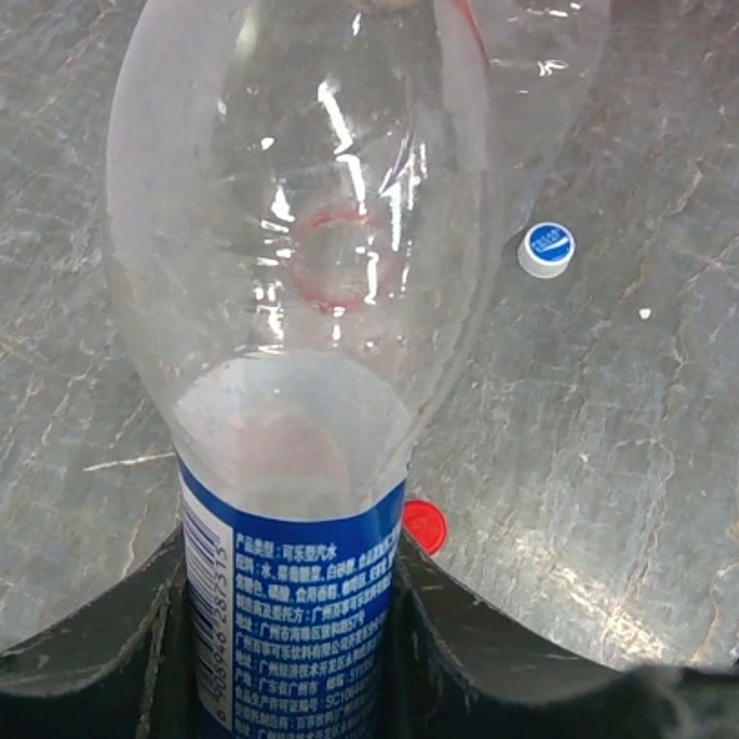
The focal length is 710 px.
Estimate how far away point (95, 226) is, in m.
0.456
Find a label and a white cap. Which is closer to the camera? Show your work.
Label: pixel (287, 594), depth ≈ 9.1 cm
White cap: pixel (547, 249), depth ≈ 41.9 cm
Compare the depths: 9.1 < 41.9
Closer to the camera: label
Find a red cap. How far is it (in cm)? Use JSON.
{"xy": [425, 522], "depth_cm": 38.7}
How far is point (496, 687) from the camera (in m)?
0.064
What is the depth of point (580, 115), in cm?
46.1
